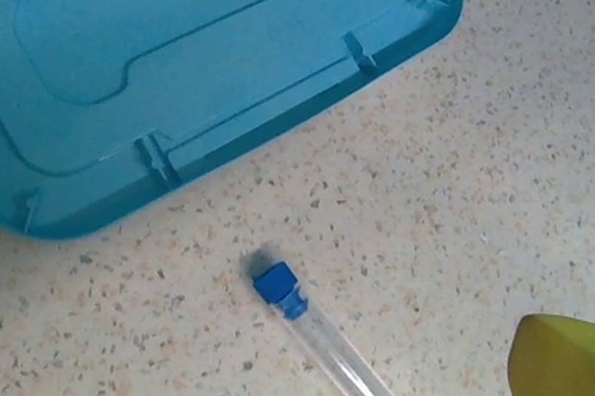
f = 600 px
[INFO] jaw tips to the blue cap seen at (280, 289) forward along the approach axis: 11 cm
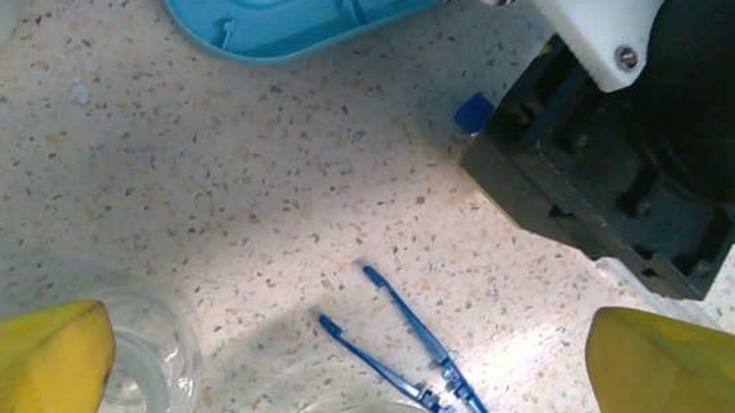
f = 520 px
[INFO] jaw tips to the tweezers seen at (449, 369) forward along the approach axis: 7 cm
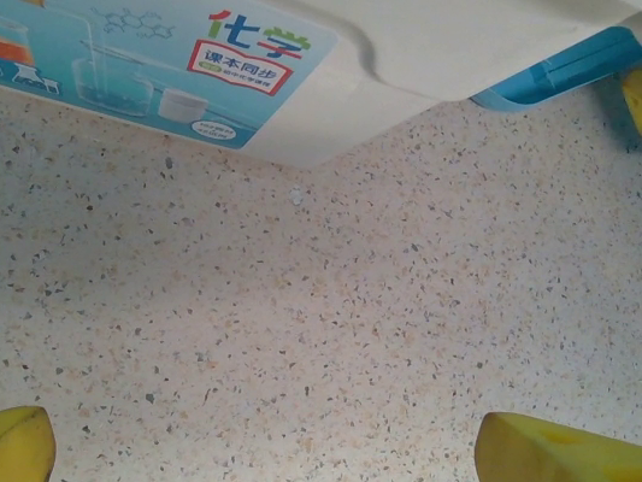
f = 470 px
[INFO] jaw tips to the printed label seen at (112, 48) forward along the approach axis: 9 cm
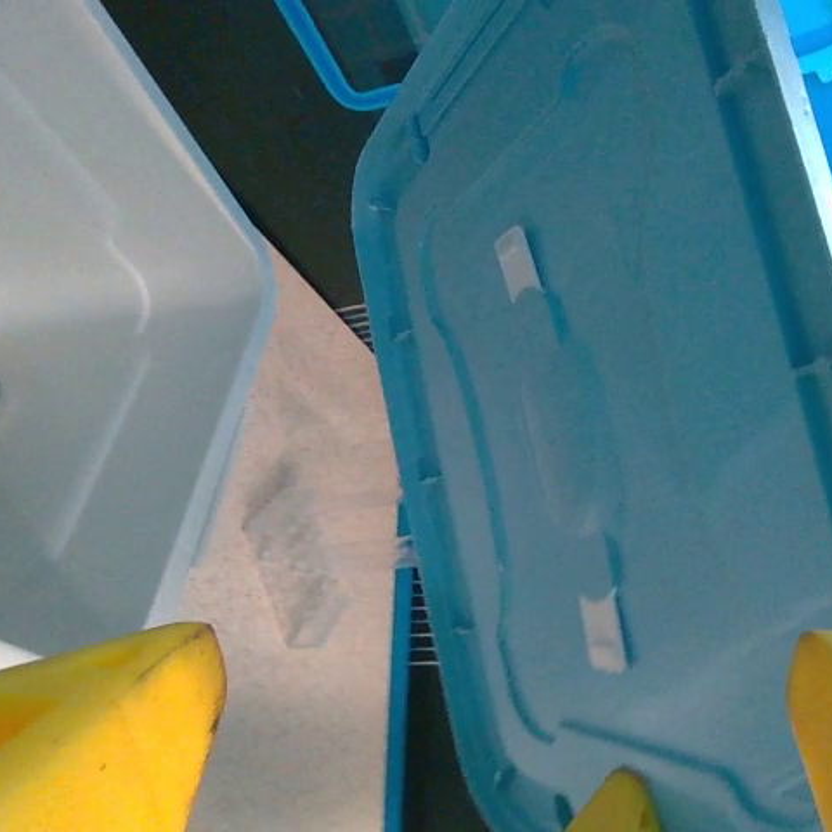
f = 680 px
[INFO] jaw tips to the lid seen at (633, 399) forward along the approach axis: 12 cm
